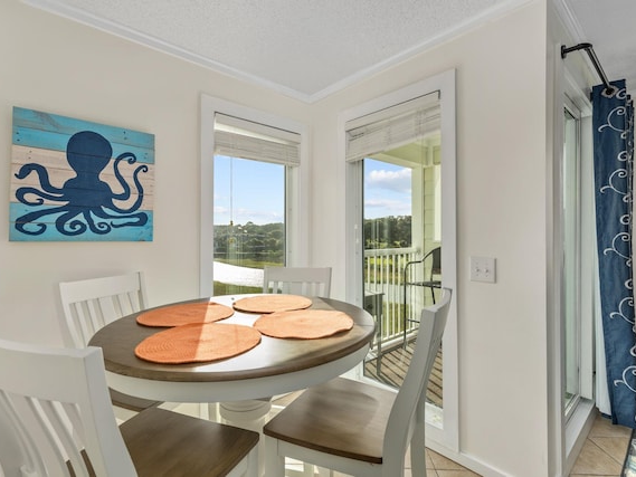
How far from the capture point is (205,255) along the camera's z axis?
233cm

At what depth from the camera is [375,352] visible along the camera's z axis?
2.71 metres

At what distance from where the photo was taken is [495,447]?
71.0 inches

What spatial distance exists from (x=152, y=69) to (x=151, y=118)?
313 mm

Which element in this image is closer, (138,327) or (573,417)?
(138,327)

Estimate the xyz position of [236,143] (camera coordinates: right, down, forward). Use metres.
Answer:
(-0.63, -0.73, 2.57)

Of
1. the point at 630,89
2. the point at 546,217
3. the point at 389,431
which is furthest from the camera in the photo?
the point at 630,89

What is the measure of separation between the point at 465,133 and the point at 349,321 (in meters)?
1.30

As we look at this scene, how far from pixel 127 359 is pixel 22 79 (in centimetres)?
161

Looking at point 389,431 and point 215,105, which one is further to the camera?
point 215,105

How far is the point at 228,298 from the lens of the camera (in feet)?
6.30

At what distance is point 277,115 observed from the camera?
2.78 m

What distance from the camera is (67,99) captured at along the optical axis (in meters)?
1.79

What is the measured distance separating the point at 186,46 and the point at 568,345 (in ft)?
10.7

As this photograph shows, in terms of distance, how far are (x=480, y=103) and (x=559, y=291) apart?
42.7 inches

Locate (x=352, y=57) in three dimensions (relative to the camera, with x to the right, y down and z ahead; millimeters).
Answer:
(236, -1244, 2316)

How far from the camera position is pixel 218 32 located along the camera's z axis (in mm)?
2009

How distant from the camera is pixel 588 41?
2090 mm

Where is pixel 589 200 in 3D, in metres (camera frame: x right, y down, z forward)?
(1.92, -0.27, 2.42)

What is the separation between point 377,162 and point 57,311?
226 cm

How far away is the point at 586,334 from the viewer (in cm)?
248

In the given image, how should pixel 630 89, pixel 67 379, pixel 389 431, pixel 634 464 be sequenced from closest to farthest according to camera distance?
pixel 67 379 → pixel 389 431 → pixel 634 464 → pixel 630 89
